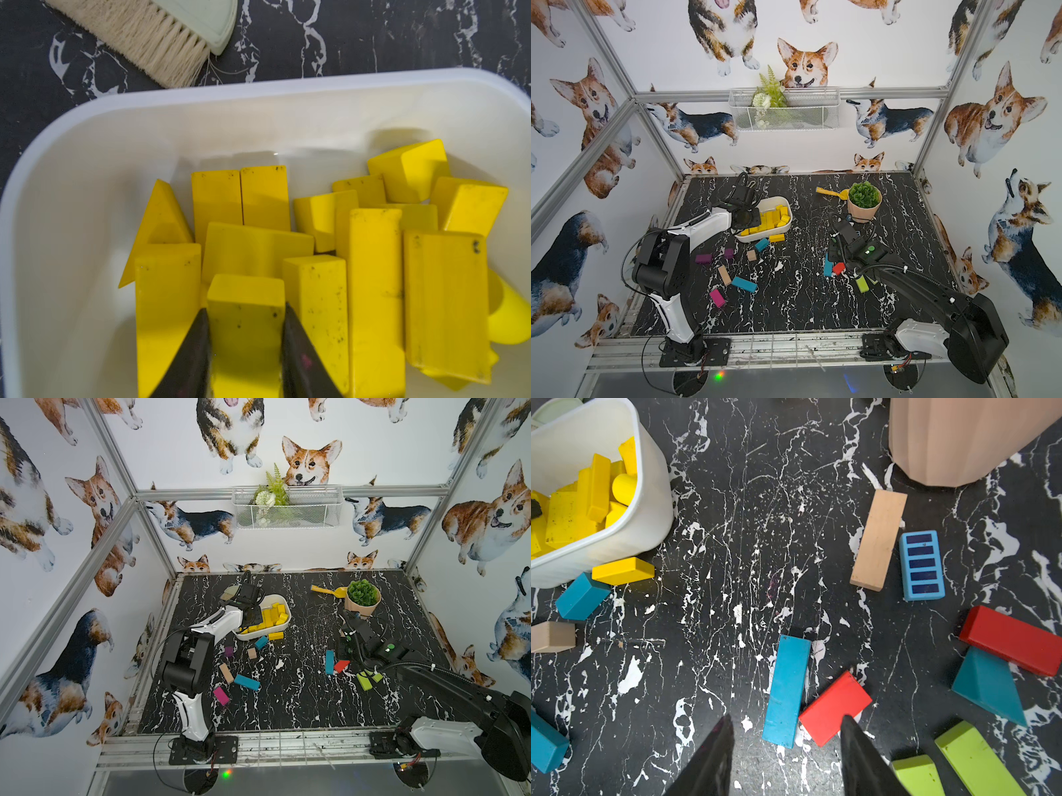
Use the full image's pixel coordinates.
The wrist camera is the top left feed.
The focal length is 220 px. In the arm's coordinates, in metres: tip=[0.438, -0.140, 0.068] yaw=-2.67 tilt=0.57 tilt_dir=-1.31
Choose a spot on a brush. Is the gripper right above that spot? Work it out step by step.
Brush: at (158, 42)
Spot straight below the gripper: (246, 320)
Error right in the image ≈ -0.051 m
Error up in the image ≈ 0.146 m
Image right, in the arm's axes = (cos(yaw), sin(yaw)) = (cos(-2.67), sin(-2.67)) = (-0.891, -0.454)
Image up, in the arm's axes = (-sin(yaw), cos(yaw)) = (0.454, -0.891)
Move = error right × image right + error up × image up = -0.051 × (-0.891, -0.454) + 0.146 × (0.454, -0.891) = (0.112, -0.107) m
Target = tip + move = (0.438, -0.140) + (0.112, -0.107) = (0.550, -0.247) m
Distance to move = √(0.112² + (-0.107)²) = 0.155 m
Lined up (within 0.02 m)? 0.155 ≥ 0.02, so no
